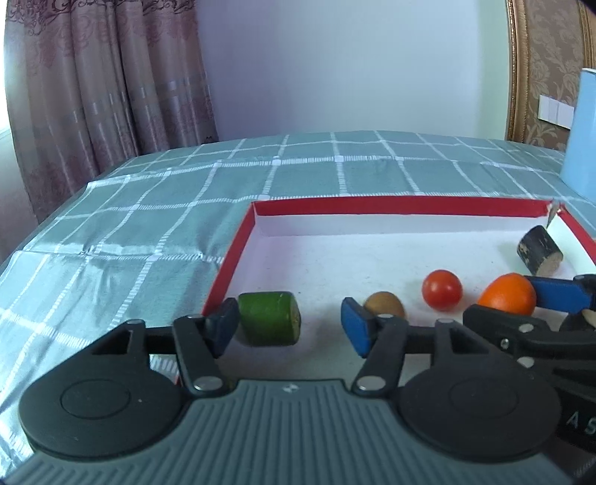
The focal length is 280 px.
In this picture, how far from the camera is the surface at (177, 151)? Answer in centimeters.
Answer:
53.8 centimeters
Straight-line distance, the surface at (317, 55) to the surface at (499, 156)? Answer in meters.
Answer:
0.764 meters
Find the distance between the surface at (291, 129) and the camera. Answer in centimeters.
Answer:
108.2 centimeters
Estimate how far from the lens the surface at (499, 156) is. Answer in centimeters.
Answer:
39.1 centimeters
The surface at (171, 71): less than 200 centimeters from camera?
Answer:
yep
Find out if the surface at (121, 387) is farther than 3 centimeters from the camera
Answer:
yep
